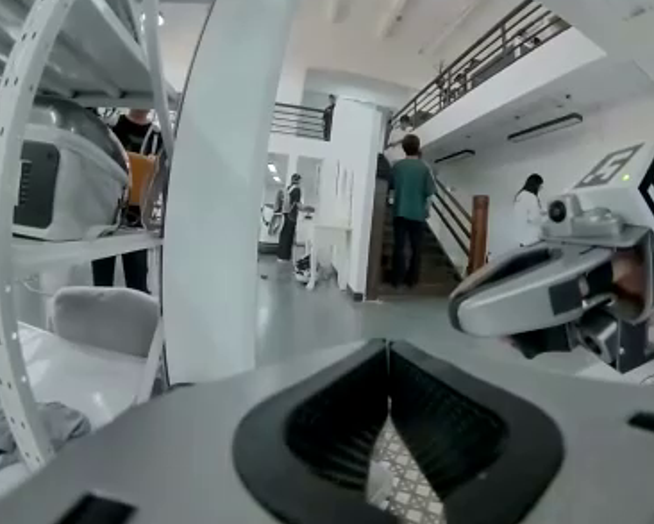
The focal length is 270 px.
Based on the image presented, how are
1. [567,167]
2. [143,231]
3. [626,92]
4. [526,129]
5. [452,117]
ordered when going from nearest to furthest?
[143,231] → [626,92] → [567,167] → [526,129] → [452,117]

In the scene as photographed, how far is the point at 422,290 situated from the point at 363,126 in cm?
208.8

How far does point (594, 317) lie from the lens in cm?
12.6

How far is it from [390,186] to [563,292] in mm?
3005

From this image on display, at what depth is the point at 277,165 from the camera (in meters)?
5.58

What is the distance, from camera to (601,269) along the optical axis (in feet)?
0.36

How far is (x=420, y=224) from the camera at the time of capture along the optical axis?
2914mm

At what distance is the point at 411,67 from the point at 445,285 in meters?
5.00

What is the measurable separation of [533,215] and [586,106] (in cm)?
175.0

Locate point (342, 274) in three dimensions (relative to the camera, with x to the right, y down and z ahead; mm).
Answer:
(182, 156, 3343)

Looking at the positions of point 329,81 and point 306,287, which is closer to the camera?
point 306,287

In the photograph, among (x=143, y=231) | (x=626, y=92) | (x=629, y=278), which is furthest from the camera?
(x=626, y=92)

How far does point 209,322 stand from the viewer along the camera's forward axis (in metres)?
0.72

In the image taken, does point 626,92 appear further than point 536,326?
Yes

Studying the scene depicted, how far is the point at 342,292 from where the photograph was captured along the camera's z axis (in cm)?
319.5

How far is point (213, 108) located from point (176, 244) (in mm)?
361

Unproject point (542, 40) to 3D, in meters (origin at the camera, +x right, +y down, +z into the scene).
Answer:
(2.286, -2.427, 1.713)

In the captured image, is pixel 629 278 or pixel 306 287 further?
pixel 306 287

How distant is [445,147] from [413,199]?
2.35 meters

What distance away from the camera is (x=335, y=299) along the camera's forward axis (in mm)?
2944

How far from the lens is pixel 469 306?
5.41 inches

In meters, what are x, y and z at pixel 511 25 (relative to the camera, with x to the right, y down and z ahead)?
(2.156, -2.889, 1.994)

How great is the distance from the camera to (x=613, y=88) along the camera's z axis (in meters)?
1.45
